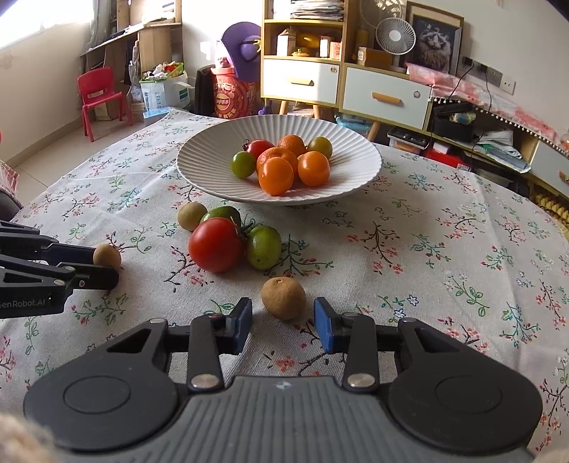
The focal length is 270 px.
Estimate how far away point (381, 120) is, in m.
1.00
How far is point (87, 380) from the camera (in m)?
0.05
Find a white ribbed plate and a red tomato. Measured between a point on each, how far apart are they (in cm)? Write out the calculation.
White ribbed plate: pixel (204, 160), depth ≈ 26.7 cm
Red tomato: pixel (214, 245), depth ≈ 17.5 cm
Difference across the image ≈ 9.7 cm
Depth difference = 26.7 - 17.5 = 9.2 cm
Total distance = √(difference across the image² + depth difference²) = √(9.7² + 9.2²) = 13.4 cm
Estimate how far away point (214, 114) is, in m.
1.37
